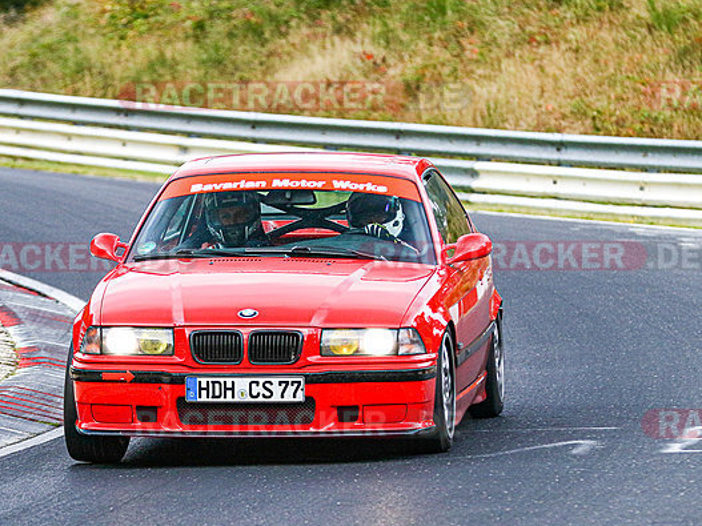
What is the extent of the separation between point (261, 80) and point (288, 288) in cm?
4257

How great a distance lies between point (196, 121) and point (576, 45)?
841 cm

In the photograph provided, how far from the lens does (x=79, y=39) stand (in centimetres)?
6588

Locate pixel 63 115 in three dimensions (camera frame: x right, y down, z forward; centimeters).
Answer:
(-443, -228, 5044)

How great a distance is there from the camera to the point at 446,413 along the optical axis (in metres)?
16.8

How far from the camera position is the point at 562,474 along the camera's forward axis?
50.7 feet

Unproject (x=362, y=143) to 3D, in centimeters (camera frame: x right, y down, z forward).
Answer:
(17, -166, 4553)

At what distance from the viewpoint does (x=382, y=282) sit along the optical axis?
16912 mm

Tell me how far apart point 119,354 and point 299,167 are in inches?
125

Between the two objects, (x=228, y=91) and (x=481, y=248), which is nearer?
(x=481, y=248)

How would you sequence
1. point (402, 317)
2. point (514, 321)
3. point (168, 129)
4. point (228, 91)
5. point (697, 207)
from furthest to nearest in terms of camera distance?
point (228, 91), point (168, 129), point (697, 207), point (514, 321), point (402, 317)

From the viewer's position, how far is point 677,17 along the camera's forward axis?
2144 inches

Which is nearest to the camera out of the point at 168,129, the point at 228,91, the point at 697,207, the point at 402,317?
the point at 402,317

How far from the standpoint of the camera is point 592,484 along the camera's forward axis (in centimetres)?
1500

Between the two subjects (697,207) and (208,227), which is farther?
(697,207)

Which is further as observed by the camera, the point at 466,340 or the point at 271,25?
the point at 271,25

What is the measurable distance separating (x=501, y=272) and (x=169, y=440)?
13.8 metres

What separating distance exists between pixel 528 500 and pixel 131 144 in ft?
115

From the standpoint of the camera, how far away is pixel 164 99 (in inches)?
2296

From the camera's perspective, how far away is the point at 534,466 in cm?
1590

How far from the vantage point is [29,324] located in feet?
83.9

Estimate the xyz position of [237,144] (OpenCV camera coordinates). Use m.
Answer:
(-1.62, -1.69, 46.84)

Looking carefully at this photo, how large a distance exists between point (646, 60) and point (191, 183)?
3341 centimetres
